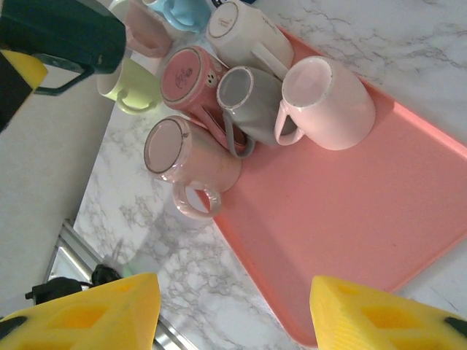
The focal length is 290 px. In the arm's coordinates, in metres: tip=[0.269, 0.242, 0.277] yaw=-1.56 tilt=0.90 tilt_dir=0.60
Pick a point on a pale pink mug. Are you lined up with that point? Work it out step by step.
Pale pink mug: at (328, 102)
Spot straight below the gripper: (380, 268)
Offset right in the picture ≈ -0.008 m
Offset up in the picture ≈ 0.147 m
Picture right, in the arm's axes = (cos(yaw), sin(yaw)) = (cos(-1.56), sin(-1.56)) = (0.011, -1.000)
Picture up, in the arm's axes = (-sin(yaw), cos(yaw)) = (1.000, 0.011)
Move = offset right · picture right + offset up · picture up = -0.008 · (0.011, -1.000) + 0.147 · (1.000, 0.011) = (0.147, 0.010) m
Target = tip + move = (0.269, 0.242) + (0.147, 0.010) = (0.416, 0.252) m
Length of the move = √(0.147² + 0.010²) = 0.147 m
Lined up (within 0.02 m)? 0.147 ≥ 0.02, so no
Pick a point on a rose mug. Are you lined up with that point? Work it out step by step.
Rose mug: at (191, 80)
Spot straight below the gripper: (380, 268)
Offset right in the picture ≈ -0.165 m
Offset up in the picture ≈ 0.222 m
Picture right, in the arm's axes = (cos(yaw), sin(yaw)) = (cos(-1.56), sin(-1.56)) = (0.011, -1.000)
Picture up, in the arm's axes = (-sin(yaw), cos(yaw)) = (1.000, 0.011)
Move = offset right · picture right + offset up · picture up = -0.165 · (0.011, -1.000) + 0.222 · (1.000, 0.011) = (0.220, 0.167) m
Target = tip + move = (0.269, 0.242) + (0.220, 0.167) = (0.489, 0.409) m
Length of the move = √(0.220² + 0.167²) = 0.276 m
Lined up (within 0.02 m)? 0.276 ≥ 0.02, so no
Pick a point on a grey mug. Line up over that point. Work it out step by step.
Grey mug: at (252, 102)
Spot straight below the gripper: (380, 268)
Offset right in the picture ≈ -0.090 m
Offset up in the picture ≈ 0.175 m
Picture right, in the arm's axes = (cos(yaw), sin(yaw)) = (cos(-1.56), sin(-1.56)) = (0.011, -1.000)
Picture up, in the arm's axes = (-sin(yaw), cos(yaw)) = (1.000, 0.011)
Move = offset right · picture right + offset up · picture up = -0.090 · (0.011, -1.000) + 0.175 · (1.000, 0.011) = (0.174, 0.092) m
Target = tip + move = (0.269, 0.242) + (0.174, 0.092) = (0.443, 0.334) m
Length of the move = √(0.174² + 0.092²) = 0.197 m
Lined up before moving (within 0.02 m)? 0.197 ≥ 0.02, so no
